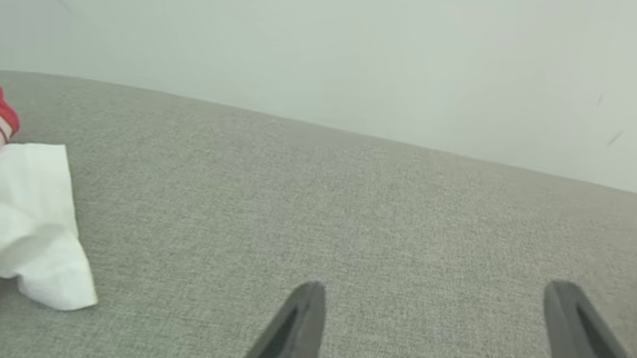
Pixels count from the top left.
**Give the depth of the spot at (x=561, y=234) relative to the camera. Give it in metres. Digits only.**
0.321

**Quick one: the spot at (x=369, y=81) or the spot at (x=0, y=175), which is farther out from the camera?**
spot at (x=369, y=81)

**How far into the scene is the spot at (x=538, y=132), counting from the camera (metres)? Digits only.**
0.587

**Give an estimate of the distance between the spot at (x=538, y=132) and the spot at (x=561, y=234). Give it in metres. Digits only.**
0.294

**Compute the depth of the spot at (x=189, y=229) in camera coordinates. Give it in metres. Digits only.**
0.285

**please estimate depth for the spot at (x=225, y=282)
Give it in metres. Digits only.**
0.251

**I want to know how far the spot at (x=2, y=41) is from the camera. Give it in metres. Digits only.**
0.654

